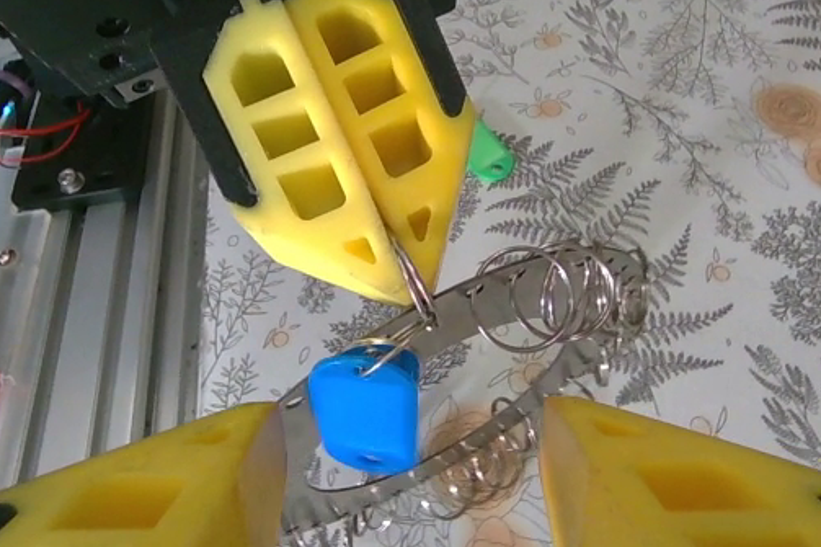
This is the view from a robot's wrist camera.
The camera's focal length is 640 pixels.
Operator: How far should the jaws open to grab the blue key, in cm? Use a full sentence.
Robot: The width of the blue key is 2.2 cm.
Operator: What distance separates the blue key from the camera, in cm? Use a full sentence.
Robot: Looking through the camera, the blue key is about 13.2 cm away.
